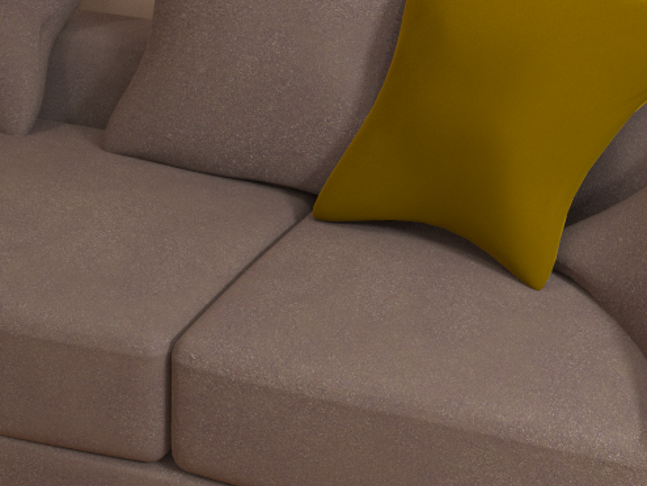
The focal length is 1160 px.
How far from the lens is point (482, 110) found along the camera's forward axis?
2.01m

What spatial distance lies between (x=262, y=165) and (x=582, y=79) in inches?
28.8

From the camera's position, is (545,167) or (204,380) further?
(545,167)

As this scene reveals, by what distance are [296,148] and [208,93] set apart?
8.7 inches

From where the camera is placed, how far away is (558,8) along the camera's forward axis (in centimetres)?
208

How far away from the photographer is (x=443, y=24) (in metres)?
2.13

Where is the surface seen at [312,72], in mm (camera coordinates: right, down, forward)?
(-21, -339, 2336)

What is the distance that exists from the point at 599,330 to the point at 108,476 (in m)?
0.84

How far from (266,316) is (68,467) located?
1.39ft

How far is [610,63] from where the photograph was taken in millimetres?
1974

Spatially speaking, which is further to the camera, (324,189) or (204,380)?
(324,189)

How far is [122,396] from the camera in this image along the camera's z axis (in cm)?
185

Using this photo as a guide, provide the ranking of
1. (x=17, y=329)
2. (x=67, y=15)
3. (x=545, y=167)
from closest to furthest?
(x=17, y=329)
(x=545, y=167)
(x=67, y=15)

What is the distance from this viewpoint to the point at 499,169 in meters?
1.99

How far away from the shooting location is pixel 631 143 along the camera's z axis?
7.01 feet

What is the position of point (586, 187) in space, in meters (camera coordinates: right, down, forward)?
(0.50, -0.10, 2.20)

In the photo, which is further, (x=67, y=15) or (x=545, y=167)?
(x=67, y=15)

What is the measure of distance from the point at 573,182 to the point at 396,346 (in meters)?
0.46

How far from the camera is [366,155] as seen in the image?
7.25 feet

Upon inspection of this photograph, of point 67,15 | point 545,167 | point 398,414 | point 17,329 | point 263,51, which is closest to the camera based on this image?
point 398,414

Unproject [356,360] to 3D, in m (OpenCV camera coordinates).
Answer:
(0.05, 0.18, 1.76)

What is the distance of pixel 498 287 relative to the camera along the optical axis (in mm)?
1978

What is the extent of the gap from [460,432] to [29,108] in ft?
4.73
